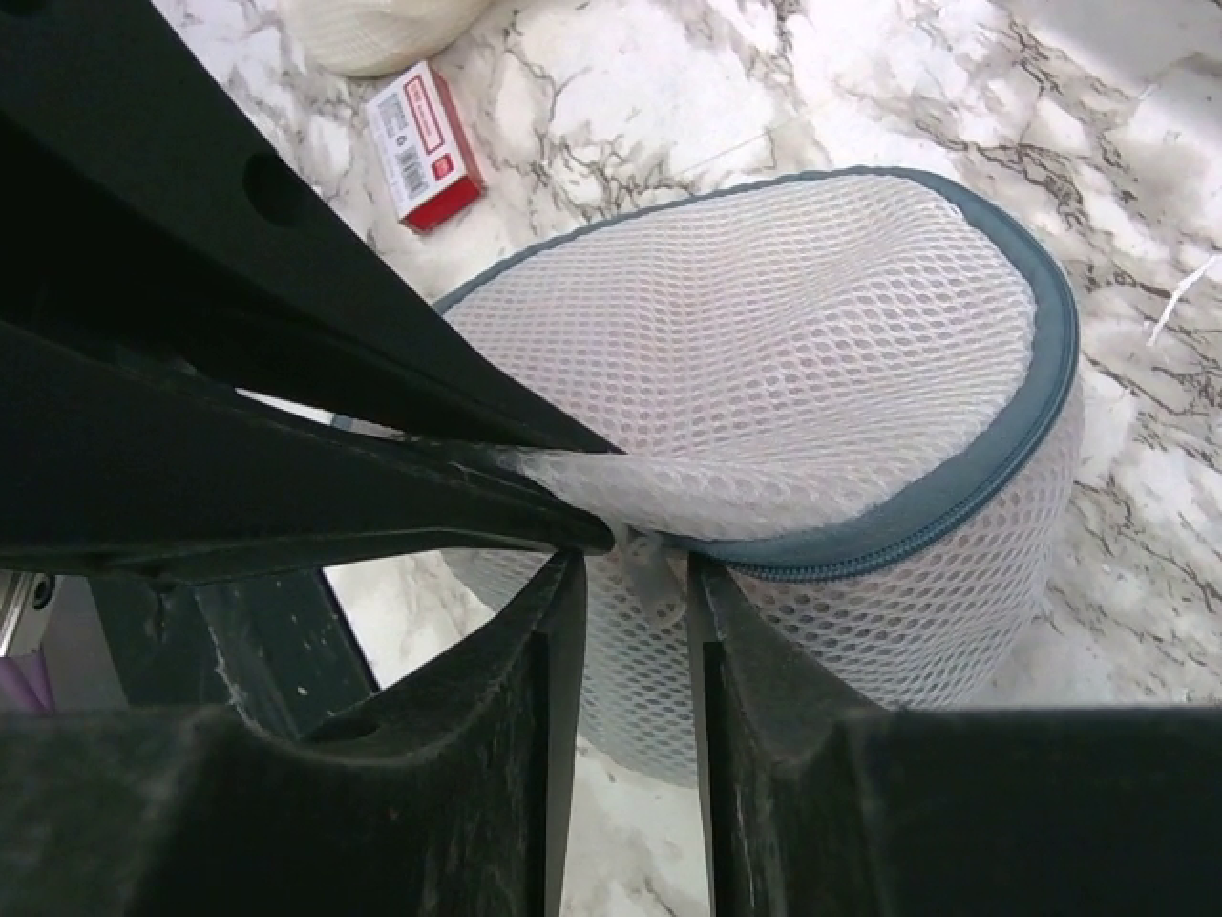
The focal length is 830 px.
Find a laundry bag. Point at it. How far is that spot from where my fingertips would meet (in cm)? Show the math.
Where the fingertips would meet: pixel (632, 566), depth: about 14.9 cm
Laundry bag: pixel (802, 333), depth: about 17.3 cm
Forward = object depth - fingertip depth = 17.3 - 14.9 = 2.4 cm
Right of the fingertips: about 3.5 cm
Down from the fingertips: about -4.6 cm
Total distance = sqrt(forward^2 + right^2 + down^2) = sqrt(2.4^2 + 3.5^2 + (-4.6)^2) = 6.3 cm
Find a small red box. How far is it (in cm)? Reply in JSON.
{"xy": [419, 138], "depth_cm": 35.7}
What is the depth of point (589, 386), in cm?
17.3
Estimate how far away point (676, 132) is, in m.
0.32
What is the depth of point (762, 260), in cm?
20.3
